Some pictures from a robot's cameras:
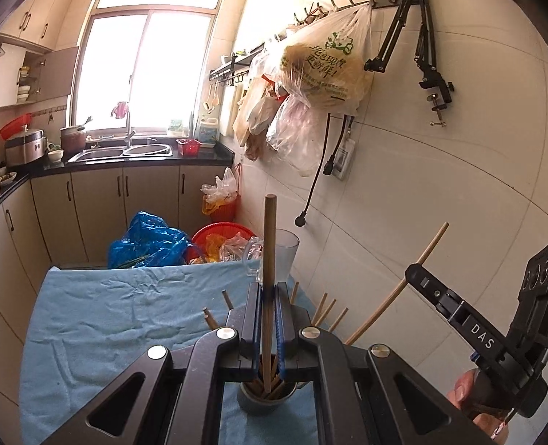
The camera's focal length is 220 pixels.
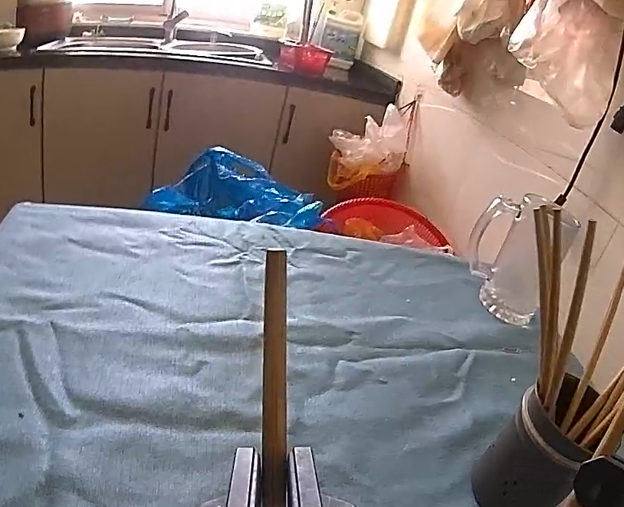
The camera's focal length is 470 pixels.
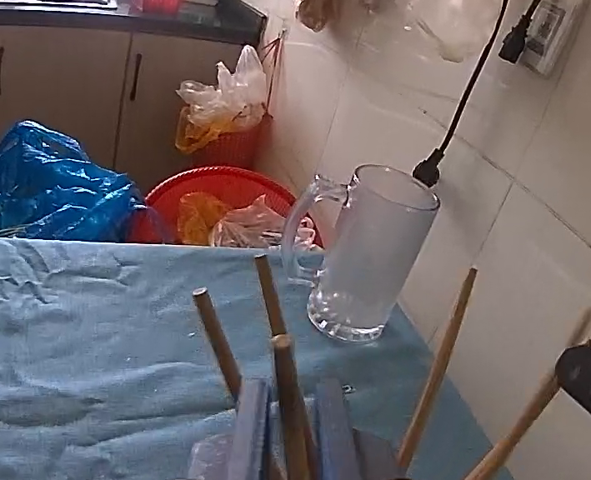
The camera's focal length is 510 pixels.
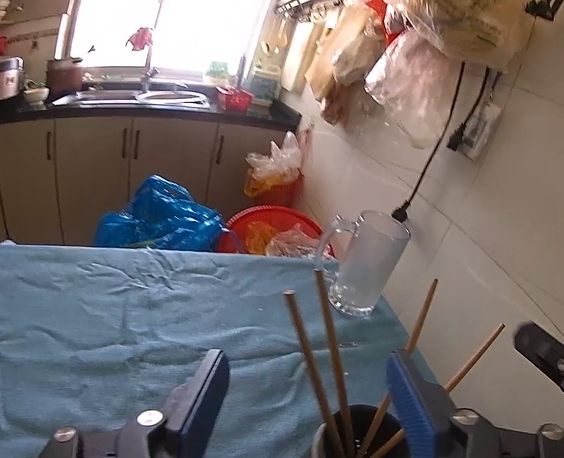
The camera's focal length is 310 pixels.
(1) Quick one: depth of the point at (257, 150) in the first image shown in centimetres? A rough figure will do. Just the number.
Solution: 101
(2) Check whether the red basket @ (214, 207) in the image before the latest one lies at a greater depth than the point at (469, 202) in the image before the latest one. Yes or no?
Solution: Yes.
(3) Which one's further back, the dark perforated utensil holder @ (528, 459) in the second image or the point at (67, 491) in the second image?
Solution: dark perforated utensil holder @ (528, 459) in the second image
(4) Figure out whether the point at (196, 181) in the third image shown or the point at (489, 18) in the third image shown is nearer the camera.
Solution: point at (489, 18) in the third image shown
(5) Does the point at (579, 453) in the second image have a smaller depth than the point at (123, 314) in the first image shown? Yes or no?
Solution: Yes.
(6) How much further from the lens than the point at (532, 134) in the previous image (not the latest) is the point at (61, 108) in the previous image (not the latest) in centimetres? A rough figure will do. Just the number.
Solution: 68
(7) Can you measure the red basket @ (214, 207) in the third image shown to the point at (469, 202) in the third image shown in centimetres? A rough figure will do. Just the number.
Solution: 46
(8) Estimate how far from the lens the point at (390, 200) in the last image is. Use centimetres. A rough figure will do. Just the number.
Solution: 73
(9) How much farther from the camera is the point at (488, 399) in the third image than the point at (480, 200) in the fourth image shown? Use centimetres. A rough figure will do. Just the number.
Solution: 9
